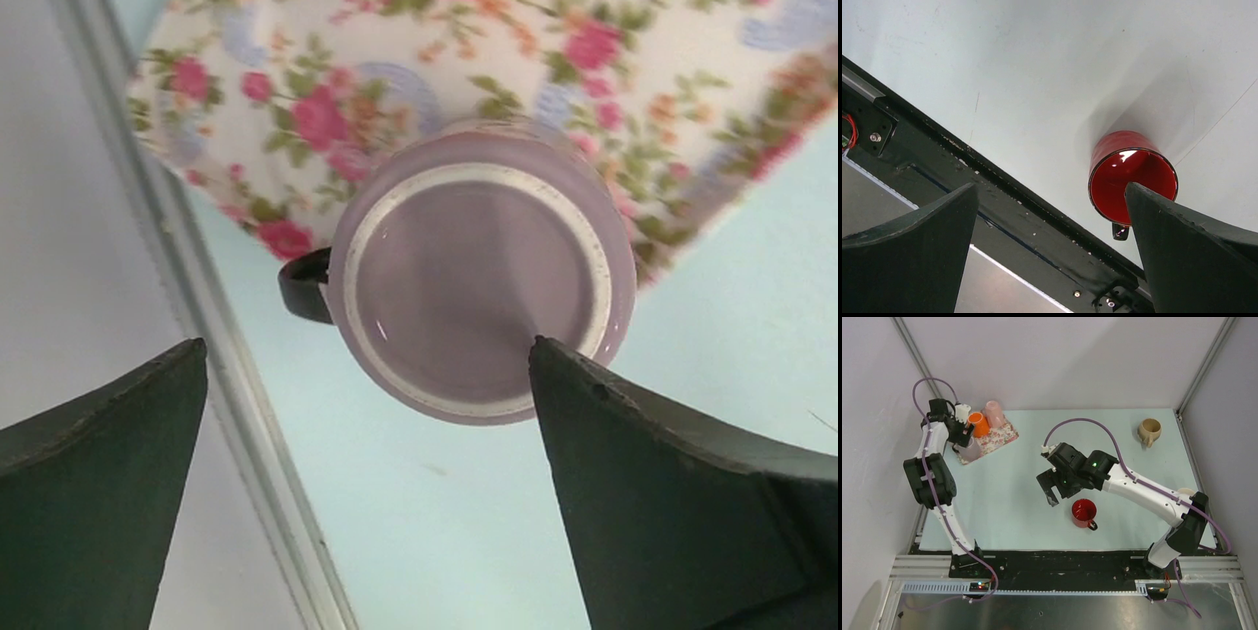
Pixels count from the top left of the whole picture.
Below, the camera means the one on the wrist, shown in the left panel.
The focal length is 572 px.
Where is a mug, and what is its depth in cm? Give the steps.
Pixel: (480, 272)
Edge pixels: (380, 387), (586, 163)
Span in pixels = √((586 − 380)² + (387 − 163)²) = 304 px
Physical span ≈ 8.0 cm
Depth = focal length × physical span ÷ span in pixels = 572 × 8.0 ÷ 304 = 15.1 cm
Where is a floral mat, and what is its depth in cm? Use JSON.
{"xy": [721, 75], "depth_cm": 19.4}
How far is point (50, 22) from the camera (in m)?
0.30
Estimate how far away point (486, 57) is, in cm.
21.2
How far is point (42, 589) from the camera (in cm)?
7.7
